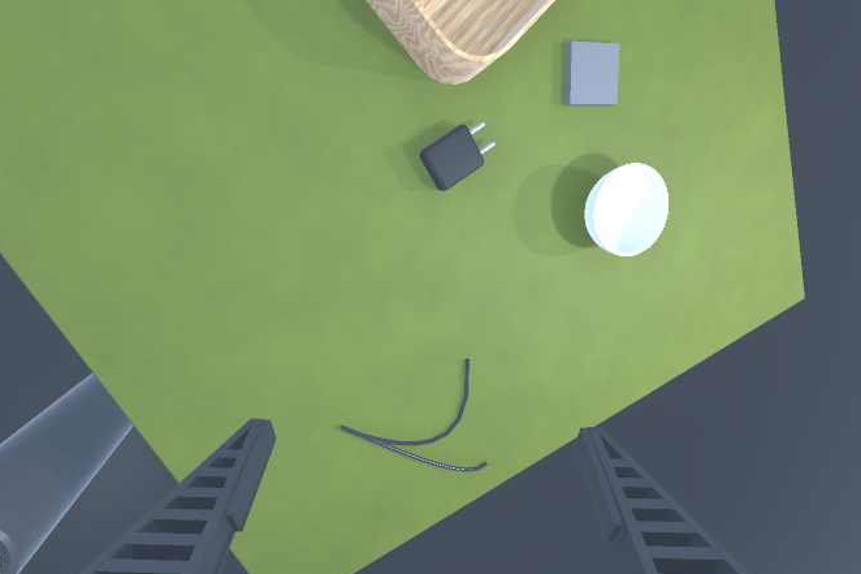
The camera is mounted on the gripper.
> hand lined up w/ the plug to within 1 cm?
Nope
> By how much, and which way, is the bowl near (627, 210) off to the side of the gripper? Reply in plain English.
To be in line with the bowl, the fingertips should slide 21 cm to the right.
> How far do the arm's fingertips sit from the tile? Reply in plain English.
The distance from the fingertips to the tile is 41 cm.
> How far in front of the end effector tip, along its axis, is the bowl? Reply in plain English.
Along the gripper's pointing direction, the bowl lies ahead of the fingertips by 35 cm.
